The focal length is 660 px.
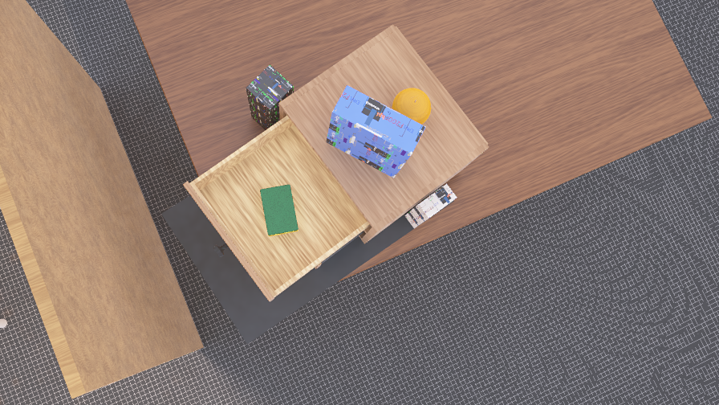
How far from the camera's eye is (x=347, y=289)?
2237 millimetres

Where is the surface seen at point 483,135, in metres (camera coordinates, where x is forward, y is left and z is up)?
(1.672, -0.313, 0.169)

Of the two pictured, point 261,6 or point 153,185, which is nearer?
point 261,6

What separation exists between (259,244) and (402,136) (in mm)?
445

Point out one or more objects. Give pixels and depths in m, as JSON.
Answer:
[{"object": "sponge", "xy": [278, 210], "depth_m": 1.432}, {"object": "box", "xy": [267, 96], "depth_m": 1.407}]

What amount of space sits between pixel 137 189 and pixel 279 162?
87.7cm

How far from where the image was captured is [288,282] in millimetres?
1360

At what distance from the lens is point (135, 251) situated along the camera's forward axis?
1.684 m

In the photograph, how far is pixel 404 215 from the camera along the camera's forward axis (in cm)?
161.5

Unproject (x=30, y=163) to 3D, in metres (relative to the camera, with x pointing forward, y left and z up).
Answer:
(1.110, 0.551, 0.065)

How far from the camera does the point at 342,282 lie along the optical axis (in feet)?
7.345

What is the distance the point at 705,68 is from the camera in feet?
8.237

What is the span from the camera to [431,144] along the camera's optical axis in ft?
4.610

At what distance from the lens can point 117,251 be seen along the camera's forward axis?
1.483 metres

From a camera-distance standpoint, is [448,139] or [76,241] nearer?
[76,241]

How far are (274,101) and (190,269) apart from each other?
978 millimetres

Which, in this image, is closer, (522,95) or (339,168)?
(339,168)

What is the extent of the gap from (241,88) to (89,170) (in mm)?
405
